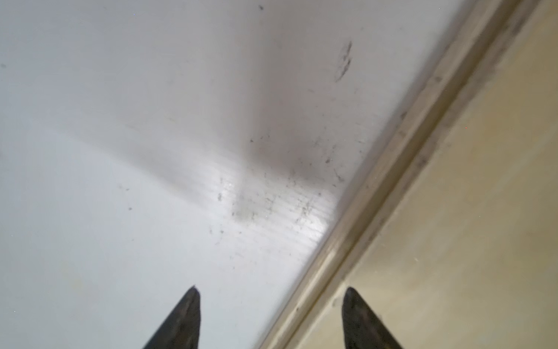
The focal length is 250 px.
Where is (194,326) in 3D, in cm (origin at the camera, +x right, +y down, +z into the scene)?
(-3.0, 5.0, 9.0)

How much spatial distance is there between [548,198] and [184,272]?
0.157 metres

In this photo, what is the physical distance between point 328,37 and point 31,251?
0.191m

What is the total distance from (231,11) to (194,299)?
0.318 feet

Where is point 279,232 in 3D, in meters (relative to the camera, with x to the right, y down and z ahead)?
(0.000, 0.025, 0.120)

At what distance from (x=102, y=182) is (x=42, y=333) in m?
0.133

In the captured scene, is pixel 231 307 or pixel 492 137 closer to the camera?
pixel 492 137

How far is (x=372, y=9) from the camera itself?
82mm

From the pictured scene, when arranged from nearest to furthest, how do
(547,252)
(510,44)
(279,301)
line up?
(510,44) → (547,252) → (279,301)

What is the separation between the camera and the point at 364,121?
96mm

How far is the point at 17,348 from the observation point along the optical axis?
0.180m

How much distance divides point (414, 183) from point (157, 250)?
0.125 metres

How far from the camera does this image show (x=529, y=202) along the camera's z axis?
0.093 metres

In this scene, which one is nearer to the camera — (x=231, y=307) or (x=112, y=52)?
(x=112, y=52)

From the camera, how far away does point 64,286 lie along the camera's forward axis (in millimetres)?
150

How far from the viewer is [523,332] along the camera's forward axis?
0.371 feet

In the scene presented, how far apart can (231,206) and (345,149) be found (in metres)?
0.056

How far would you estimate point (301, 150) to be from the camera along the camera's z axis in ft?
0.340

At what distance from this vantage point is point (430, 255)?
0.342ft

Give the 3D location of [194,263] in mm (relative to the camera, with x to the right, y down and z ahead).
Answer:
(-45, 43, 133)

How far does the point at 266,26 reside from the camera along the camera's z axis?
0.087 meters

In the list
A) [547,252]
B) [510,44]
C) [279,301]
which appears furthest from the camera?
[279,301]
